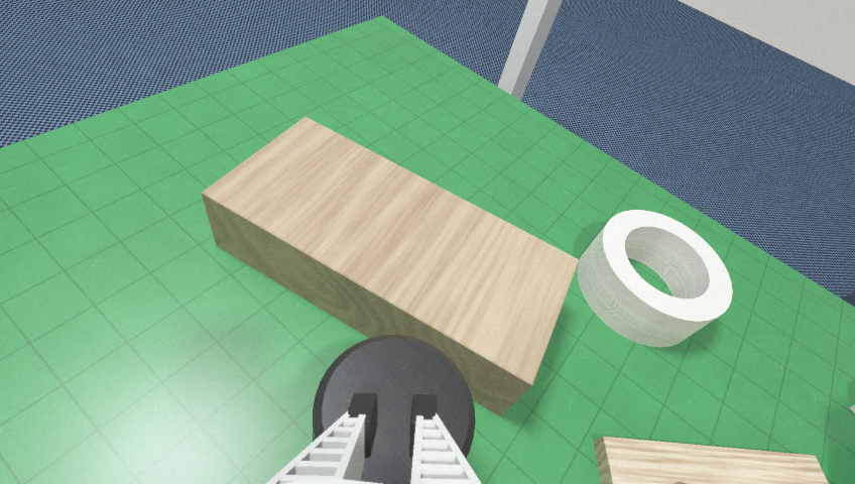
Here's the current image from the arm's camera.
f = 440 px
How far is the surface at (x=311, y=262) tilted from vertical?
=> Approx. 1°
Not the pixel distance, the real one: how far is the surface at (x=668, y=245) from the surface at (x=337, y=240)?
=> Approx. 12.1 inches
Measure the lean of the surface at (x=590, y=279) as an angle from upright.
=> Approx. 0°
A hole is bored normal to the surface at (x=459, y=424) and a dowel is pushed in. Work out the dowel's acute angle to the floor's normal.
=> Approx. 0°
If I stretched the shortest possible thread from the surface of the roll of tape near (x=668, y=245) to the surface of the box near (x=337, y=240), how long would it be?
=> Approx. 1.5 inches
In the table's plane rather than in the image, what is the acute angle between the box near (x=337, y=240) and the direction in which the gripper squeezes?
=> Approx. 27°
